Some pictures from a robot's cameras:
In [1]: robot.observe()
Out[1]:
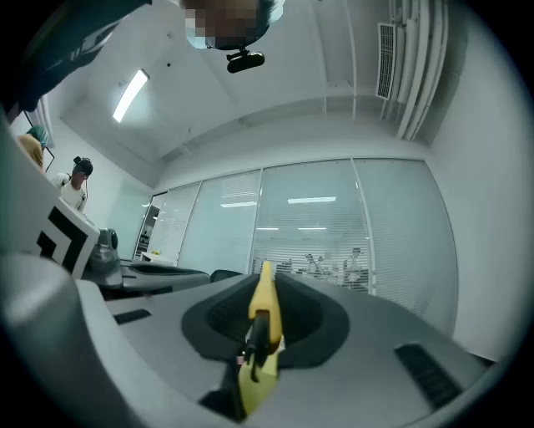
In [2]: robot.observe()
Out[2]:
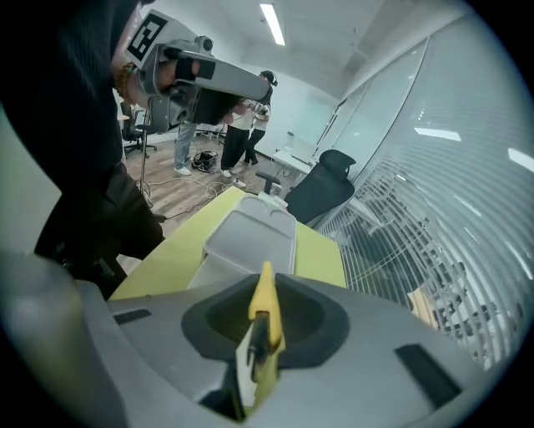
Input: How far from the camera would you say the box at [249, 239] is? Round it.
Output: 0.3 metres
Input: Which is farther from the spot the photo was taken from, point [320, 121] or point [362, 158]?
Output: point [320, 121]
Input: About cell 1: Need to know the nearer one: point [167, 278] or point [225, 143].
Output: point [167, 278]
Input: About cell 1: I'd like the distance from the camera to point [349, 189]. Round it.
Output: 1.1 metres
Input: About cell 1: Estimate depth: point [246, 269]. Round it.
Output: 1.1 metres
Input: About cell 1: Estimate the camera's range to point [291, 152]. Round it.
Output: 1.6 metres
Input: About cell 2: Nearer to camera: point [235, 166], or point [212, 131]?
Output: point [235, 166]
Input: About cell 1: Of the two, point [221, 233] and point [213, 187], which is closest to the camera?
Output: point [221, 233]
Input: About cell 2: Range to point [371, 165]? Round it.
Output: 0.6 metres
